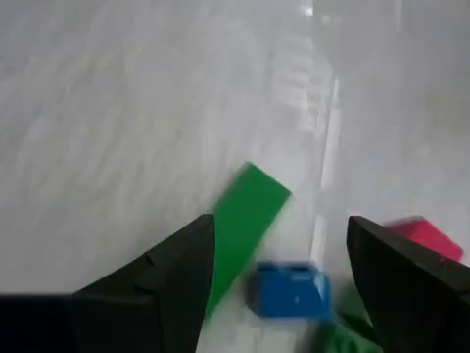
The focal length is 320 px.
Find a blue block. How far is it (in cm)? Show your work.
Location: (294, 284)
Edges: (259, 291), (330, 291)
Size in pixels = 330 - 259 = 71 px
Real size ≈ 3.2 cm
Depth = focal length × real size / size in pixels = 320 × 3.2 / 71 = 14.4 cm
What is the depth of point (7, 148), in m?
0.16
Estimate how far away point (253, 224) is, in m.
0.16
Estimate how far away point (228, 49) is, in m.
0.20
